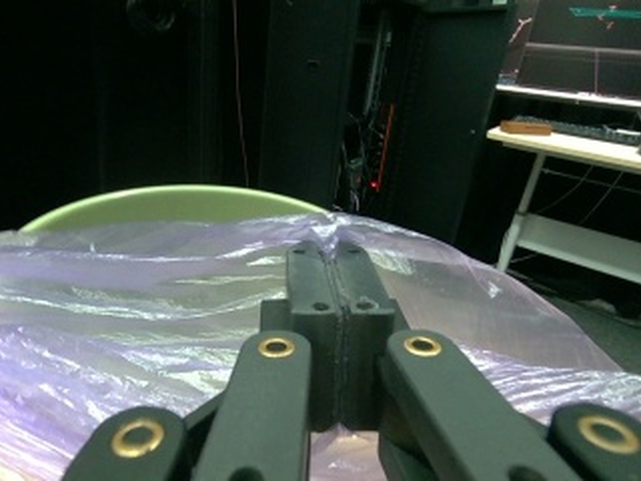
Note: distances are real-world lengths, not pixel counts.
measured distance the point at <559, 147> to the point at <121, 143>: 135cm
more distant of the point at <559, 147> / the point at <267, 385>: The point at <559, 147>
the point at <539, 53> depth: 166cm
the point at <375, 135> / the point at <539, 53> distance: 75cm
